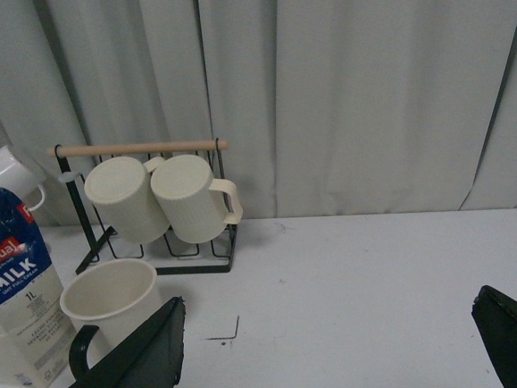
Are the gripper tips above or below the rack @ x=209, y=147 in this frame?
Below
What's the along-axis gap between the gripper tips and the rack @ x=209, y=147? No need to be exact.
Approx. 39 cm
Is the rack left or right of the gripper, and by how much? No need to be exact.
11 cm left
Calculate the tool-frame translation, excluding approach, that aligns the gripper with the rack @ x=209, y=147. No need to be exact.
11 cm left, then 9 cm down
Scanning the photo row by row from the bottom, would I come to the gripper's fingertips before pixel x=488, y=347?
No
